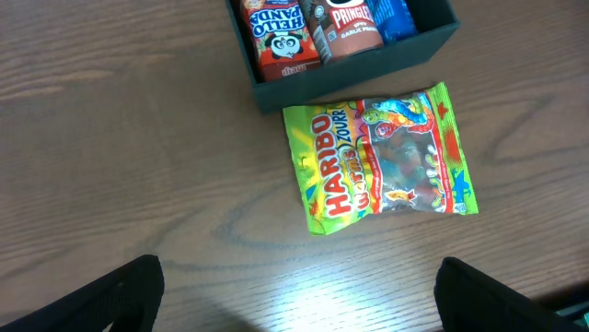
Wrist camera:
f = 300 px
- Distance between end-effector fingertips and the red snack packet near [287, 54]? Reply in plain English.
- Around 248 millimetres, I'd say.
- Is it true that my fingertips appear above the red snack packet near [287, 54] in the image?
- No.
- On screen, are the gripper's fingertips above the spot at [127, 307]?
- Yes.
